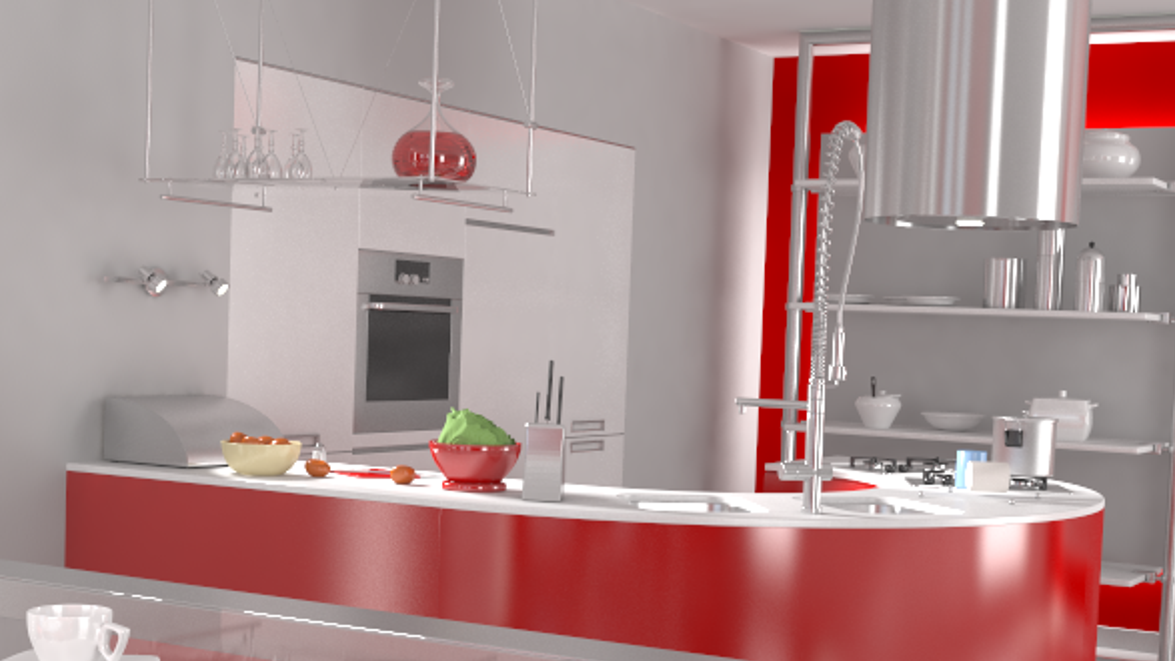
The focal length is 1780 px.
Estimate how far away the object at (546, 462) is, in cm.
421.4
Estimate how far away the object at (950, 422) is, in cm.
745.8
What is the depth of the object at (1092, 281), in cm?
693.0
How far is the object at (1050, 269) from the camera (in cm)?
705.4
